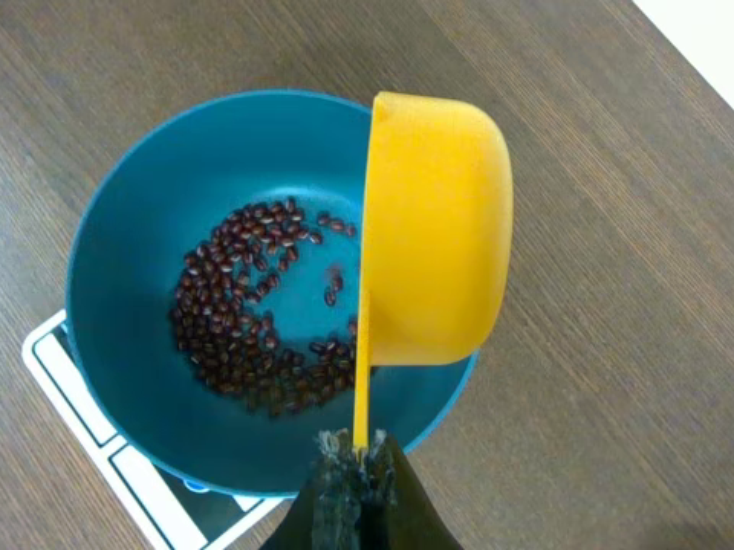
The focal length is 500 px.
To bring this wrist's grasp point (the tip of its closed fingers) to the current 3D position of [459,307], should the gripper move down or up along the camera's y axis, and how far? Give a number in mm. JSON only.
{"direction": "up", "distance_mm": 28}

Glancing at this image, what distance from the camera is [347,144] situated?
23.9 cm

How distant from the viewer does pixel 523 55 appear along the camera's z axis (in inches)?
14.31

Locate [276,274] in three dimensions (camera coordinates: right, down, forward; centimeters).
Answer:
(-4.8, 0.0, 26.2)

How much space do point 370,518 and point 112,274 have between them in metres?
0.187

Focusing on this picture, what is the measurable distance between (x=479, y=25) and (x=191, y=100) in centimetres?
21.4

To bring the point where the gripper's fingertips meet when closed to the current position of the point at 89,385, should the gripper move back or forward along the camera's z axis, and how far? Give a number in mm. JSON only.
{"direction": "forward", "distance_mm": 89}

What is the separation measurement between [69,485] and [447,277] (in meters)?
0.266

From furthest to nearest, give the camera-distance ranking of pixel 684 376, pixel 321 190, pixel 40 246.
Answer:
pixel 684 376
pixel 40 246
pixel 321 190

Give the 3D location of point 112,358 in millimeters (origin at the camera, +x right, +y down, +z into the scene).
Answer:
(-104, 34, 203)

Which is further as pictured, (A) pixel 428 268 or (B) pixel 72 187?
(B) pixel 72 187

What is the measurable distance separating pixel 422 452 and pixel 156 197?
20.1cm

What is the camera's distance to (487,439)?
29.7cm

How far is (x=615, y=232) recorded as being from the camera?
1.113 feet

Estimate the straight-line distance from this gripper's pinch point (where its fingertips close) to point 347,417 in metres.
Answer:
0.157

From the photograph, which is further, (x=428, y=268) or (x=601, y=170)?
(x=601, y=170)

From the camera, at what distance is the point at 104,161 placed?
309 millimetres

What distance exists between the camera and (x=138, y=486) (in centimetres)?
25.6

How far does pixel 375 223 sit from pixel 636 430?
0.946 ft

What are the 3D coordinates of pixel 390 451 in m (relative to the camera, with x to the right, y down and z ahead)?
(0.004, 0.029, 0.081)

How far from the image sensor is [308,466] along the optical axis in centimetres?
20.9

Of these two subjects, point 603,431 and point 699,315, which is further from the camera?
point 699,315

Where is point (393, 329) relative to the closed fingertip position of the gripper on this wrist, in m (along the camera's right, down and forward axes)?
(0.006, -0.023, 0.011)

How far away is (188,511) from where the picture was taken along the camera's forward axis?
254 mm

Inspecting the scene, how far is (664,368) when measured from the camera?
0.321 metres

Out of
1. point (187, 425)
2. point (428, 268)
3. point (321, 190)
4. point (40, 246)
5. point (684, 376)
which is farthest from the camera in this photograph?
point (684, 376)

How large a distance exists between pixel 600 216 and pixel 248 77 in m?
0.258
